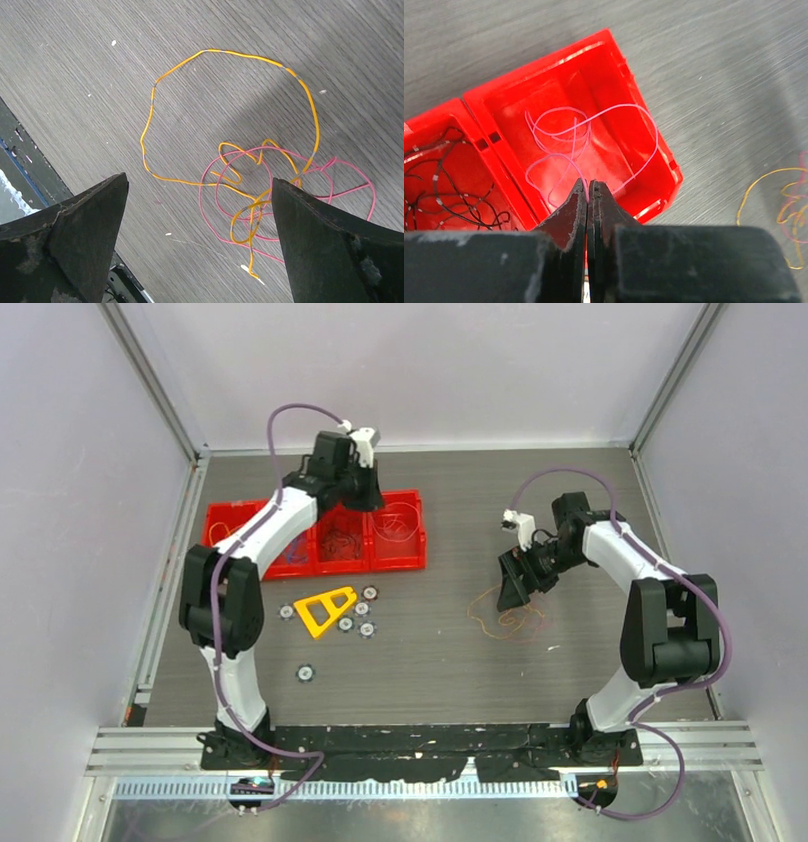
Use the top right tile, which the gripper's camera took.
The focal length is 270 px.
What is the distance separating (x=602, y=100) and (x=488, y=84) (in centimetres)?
11.4

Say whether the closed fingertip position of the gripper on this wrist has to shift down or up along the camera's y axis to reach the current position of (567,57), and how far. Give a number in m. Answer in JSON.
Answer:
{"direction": "up", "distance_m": 0.088}

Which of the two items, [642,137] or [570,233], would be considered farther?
[642,137]

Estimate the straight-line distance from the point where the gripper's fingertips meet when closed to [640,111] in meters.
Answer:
0.095

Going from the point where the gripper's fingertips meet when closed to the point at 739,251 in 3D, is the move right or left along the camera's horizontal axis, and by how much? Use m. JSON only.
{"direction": "right", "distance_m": 0.024}

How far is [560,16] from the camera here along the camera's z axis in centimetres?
27.5

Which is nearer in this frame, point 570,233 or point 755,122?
point 570,233

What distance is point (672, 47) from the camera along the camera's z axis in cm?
32.0

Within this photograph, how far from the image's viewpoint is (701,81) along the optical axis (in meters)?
0.335

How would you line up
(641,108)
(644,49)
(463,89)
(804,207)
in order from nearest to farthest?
(641,108), (463,89), (644,49), (804,207)

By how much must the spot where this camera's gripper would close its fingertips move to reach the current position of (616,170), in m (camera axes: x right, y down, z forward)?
(0.020, 0.002, 0.149)

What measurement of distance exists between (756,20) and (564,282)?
41.9 cm

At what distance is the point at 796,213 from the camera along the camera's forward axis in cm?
39.7

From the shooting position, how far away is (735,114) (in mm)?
354

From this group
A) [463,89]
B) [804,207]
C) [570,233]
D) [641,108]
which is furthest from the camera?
[804,207]

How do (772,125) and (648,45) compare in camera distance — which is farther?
(772,125)

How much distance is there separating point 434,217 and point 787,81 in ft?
1.504

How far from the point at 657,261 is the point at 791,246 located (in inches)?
18.23

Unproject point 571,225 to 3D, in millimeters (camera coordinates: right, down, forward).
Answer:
(-11, 23, 83)

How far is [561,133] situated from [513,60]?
8.4cm

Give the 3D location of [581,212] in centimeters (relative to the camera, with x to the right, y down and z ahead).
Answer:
(-0.9, 2.2, 9.7)

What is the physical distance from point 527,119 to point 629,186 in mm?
130

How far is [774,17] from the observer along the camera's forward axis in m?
0.372

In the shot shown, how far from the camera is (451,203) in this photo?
9.57 inches

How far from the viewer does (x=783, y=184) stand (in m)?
0.386

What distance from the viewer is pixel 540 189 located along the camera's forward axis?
0.892 feet

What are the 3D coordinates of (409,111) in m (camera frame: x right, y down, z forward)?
(-0.173, -0.035, 0.232)
